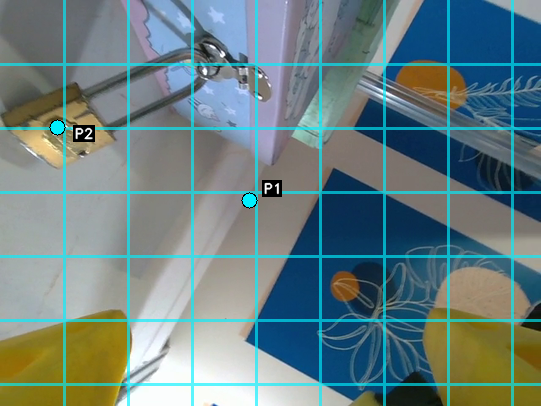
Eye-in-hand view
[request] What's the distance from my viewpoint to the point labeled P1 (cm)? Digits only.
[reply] 72.5
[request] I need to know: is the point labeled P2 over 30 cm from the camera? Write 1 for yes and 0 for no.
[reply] 0
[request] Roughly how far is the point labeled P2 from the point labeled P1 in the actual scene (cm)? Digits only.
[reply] 61.3
